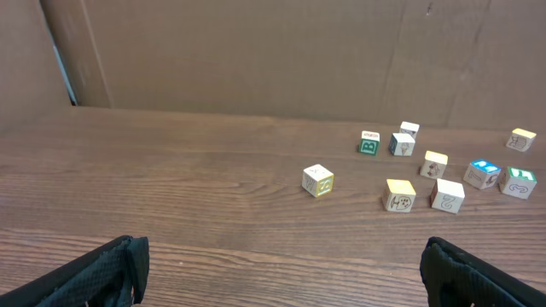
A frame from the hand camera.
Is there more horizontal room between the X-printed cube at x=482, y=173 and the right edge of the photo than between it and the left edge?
No
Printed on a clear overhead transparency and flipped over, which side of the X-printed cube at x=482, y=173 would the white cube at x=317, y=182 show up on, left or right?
Right
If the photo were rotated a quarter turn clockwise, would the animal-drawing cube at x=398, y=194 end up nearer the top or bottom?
Bottom
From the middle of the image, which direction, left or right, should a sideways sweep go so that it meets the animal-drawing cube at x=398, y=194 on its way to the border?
Right
